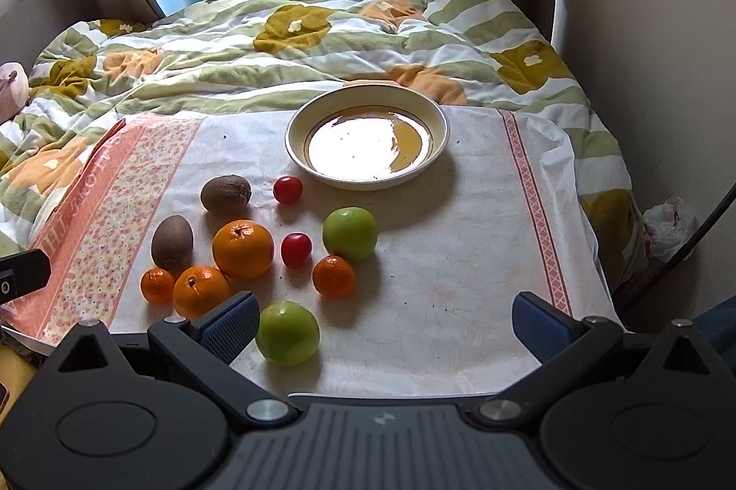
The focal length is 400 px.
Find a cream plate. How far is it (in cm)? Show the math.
Position in the image: (363, 135)
Opposite edges: (285, 136), (448, 136)
Span in the image = 448 − 285 = 163 px
Real span ≈ 19.8 cm
Depth = focal length × real span ÷ span in the image = 400 × 19.8 ÷ 163 = 48.6 cm
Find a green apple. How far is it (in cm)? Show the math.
Position in the image: (351, 231)
Opposite edges: (322, 234), (378, 234)
Span in the image = 378 − 322 = 56 px
Real span ≈ 5.2 cm
Depth = focal length × real span ÷ span in the image = 400 × 5.2 ÷ 56 = 37.1 cm
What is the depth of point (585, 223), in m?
0.346
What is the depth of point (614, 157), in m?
0.686
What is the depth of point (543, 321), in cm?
11.0
